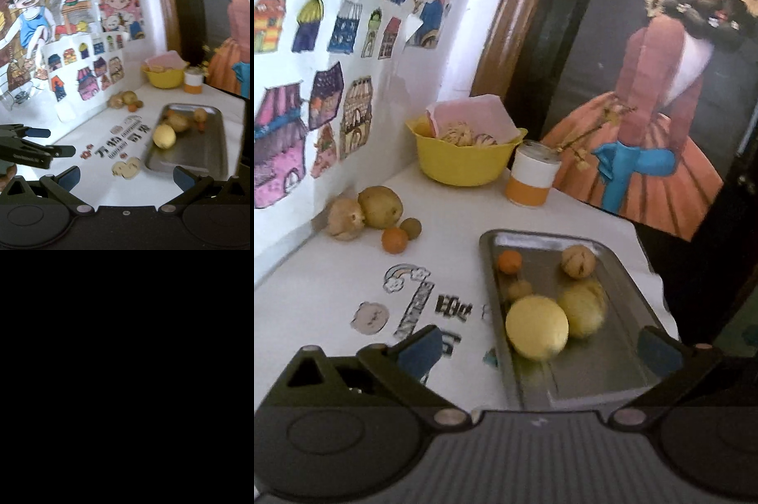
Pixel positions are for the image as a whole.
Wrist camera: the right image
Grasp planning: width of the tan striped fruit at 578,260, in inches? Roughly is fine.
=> about 2 in
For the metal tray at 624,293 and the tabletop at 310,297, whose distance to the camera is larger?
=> the metal tray
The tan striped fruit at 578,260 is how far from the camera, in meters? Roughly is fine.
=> about 0.39 m
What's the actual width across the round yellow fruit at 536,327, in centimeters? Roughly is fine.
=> about 5 cm
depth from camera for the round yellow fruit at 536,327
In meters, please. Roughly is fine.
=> about 0.26 m
